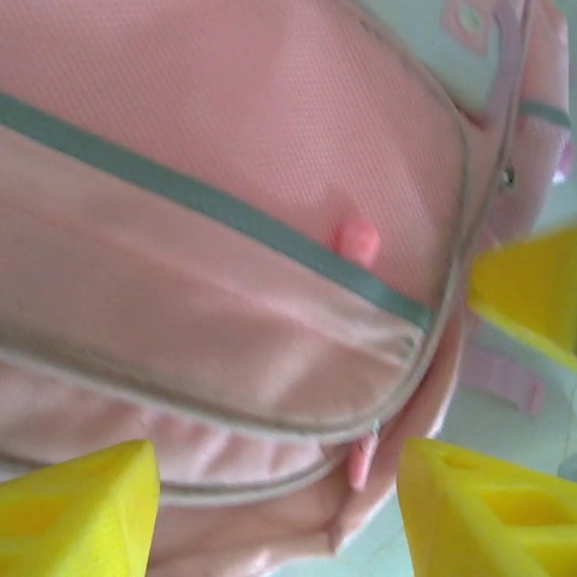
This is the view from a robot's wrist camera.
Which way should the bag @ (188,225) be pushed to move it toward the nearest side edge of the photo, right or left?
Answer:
left
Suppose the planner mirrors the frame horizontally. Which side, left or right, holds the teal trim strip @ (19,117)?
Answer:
right
